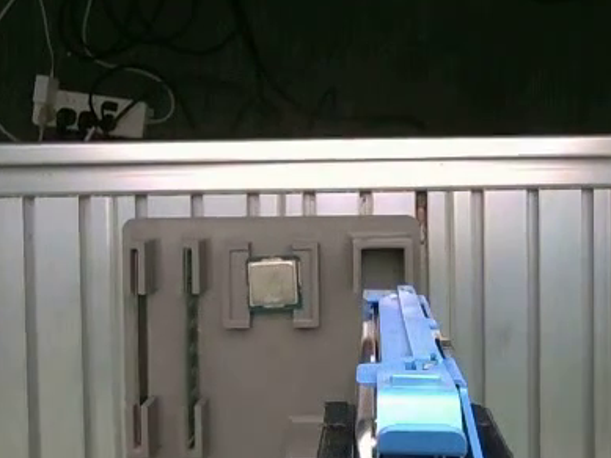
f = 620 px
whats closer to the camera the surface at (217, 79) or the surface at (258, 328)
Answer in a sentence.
Between the surface at (217, 79) and the surface at (258, 328), the one more in the foreground is the surface at (258, 328).
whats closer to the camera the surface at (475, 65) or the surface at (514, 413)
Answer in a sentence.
Between the surface at (475, 65) and the surface at (514, 413), the one more in the foreground is the surface at (514, 413).
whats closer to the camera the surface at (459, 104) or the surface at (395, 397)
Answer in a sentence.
Between the surface at (459, 104) and the surface at (395, 397), the one more in the foreground is the surface at (395, 397).
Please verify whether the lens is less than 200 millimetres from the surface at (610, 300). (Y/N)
N
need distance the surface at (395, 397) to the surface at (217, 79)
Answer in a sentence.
Measured in 3D, the distance from the surface at (395, 397) to the surface at (217, 79) is 1219 millimetres.
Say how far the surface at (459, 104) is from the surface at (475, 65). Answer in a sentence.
The surface at (459, 104) and the surface at (475, 65) sit about 88 millimetres from each other.
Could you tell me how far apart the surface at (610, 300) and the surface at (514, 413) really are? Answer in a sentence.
The 3D distance between the surface at (610, 300) and the surface at (514, 413) comes to 108 millimetres.
